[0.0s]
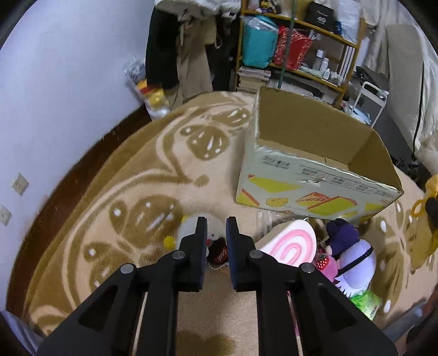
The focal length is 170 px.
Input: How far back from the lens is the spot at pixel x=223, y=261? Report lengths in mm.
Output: 163
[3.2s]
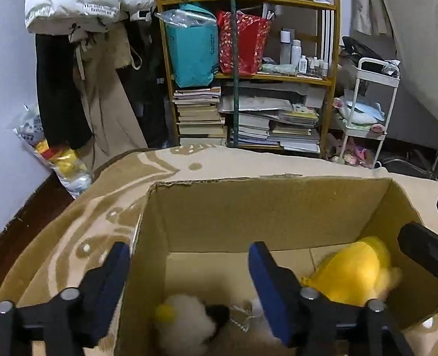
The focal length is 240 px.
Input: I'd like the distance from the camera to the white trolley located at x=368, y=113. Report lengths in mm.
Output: 792
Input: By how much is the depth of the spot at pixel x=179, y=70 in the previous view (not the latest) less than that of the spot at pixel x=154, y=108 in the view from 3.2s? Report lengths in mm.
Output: 188
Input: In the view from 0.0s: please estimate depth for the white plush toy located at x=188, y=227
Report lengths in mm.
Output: 170
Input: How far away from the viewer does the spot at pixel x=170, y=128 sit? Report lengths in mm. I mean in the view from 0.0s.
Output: 361
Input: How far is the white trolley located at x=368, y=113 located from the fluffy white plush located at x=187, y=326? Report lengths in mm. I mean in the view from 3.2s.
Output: 949
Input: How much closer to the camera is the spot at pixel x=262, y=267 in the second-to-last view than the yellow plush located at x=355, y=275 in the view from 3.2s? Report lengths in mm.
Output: 99
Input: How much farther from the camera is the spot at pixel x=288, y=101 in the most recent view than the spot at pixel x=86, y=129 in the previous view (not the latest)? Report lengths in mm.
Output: 268
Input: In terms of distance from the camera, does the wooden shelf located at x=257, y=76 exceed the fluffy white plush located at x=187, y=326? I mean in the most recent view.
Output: Yes
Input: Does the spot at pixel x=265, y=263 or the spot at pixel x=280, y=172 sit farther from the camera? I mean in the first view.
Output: spot at pixel x=280, y=172
